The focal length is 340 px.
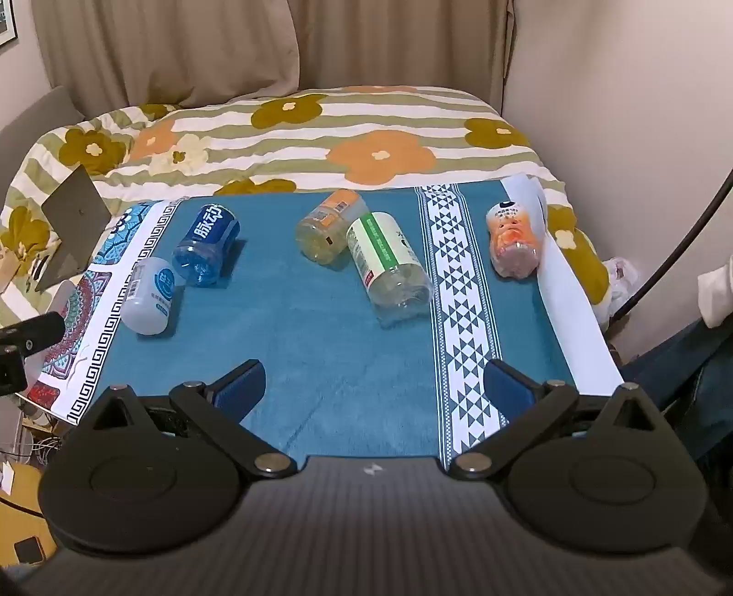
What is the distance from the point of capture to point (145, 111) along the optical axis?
1202 mm

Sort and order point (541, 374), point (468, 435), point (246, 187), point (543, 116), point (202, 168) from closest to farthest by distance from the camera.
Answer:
1. point (468, 435)
2. point (541, 374)
3. point (246, 187)
4. point (202, 168)
5. point (543, 116)

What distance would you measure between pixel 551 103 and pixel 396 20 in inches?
28.23

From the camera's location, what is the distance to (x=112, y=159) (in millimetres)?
991

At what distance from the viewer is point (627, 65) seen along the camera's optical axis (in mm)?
537

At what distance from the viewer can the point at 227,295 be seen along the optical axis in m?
0.378

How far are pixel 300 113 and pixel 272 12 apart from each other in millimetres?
461

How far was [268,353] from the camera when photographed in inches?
13.06

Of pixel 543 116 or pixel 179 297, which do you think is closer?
pixel 179 297

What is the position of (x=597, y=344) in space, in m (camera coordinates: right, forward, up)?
(0.207, 0.261, -0.057)

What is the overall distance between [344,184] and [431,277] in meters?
0.505

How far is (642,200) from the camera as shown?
0.615m

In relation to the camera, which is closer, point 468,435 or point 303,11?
point 468,435

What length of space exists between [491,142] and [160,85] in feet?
4.881

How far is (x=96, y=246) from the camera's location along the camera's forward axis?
0.711m

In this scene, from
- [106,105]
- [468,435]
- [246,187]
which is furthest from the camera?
[106,105]

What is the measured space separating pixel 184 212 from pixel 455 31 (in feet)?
4.378

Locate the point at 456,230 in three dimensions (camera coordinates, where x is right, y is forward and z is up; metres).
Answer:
(0.111, 0.439, 0.068)

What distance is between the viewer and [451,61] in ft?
4.122

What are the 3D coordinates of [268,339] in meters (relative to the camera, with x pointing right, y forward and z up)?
(-0.107, 0.343, -0.059)

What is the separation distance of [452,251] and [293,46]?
1.143 m

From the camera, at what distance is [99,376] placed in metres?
0.303

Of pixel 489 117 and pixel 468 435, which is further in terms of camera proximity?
pixel 489 117
